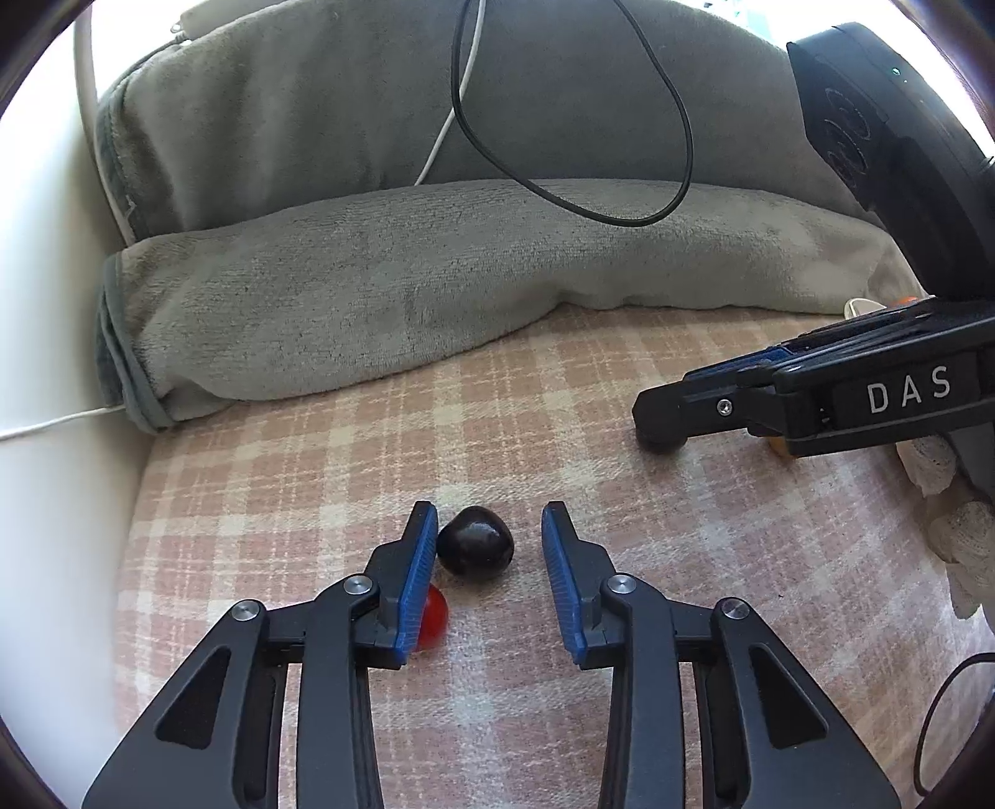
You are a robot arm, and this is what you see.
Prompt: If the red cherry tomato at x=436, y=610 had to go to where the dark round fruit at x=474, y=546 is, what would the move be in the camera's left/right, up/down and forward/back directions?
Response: 1.1 cm right, 1.7 cm up and 1.2 cm forward

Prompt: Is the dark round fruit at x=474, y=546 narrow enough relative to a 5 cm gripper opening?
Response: Yes

